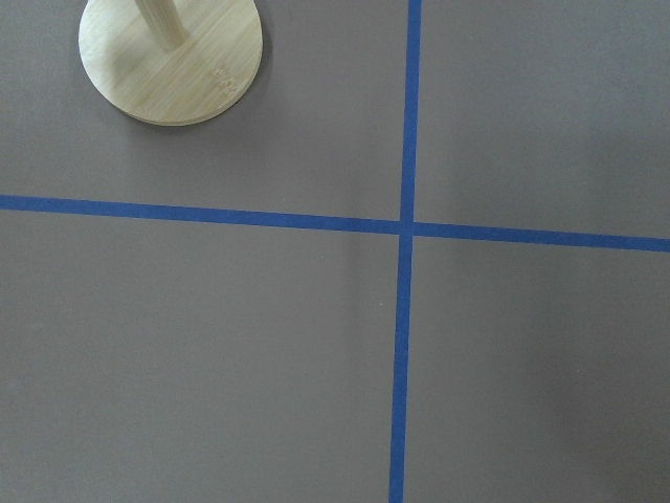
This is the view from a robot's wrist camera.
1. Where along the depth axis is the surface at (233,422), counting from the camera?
33.4 centimeters.
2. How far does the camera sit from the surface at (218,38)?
34.6 centimeters.
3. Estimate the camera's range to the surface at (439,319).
35.1 centimeters.
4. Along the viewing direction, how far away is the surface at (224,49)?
34.6 centimeters.
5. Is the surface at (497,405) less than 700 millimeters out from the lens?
Yes.
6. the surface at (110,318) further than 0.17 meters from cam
Yes.
